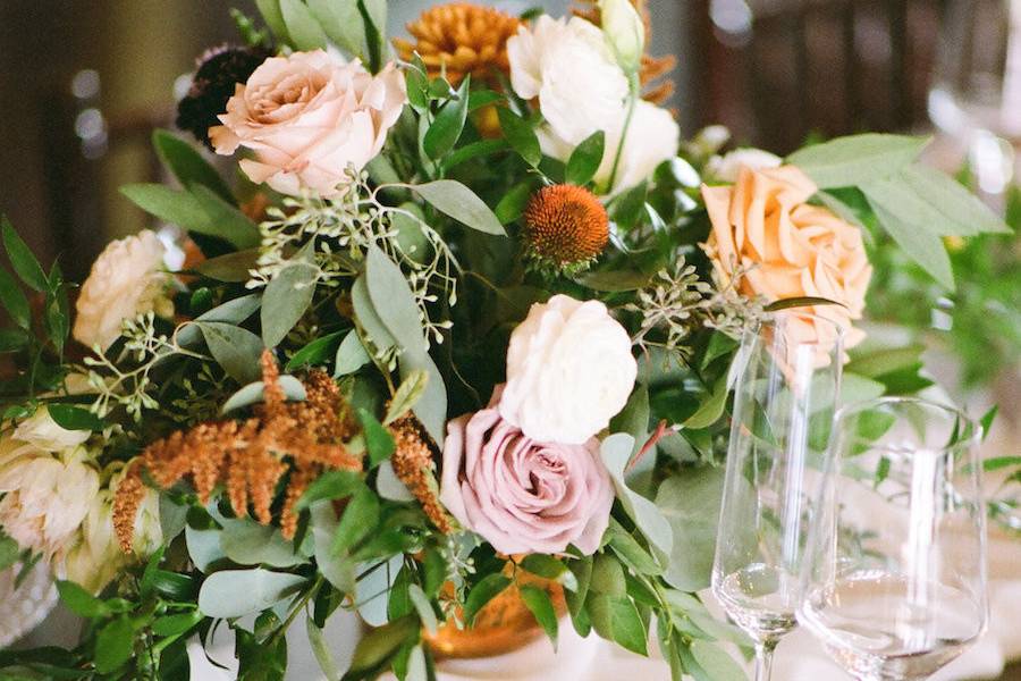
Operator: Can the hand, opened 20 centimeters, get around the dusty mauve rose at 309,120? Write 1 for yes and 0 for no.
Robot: 1
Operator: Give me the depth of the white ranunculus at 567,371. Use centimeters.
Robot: 67.7 centimeters or so.
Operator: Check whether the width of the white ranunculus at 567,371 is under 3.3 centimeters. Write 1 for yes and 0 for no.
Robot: 0
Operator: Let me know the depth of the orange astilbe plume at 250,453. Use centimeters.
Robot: Close to 63.9 centimeters.
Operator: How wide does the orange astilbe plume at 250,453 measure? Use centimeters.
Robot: Approximately 7.9 centimeters.
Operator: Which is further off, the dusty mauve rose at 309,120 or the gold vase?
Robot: The gold vase is the more distant one.
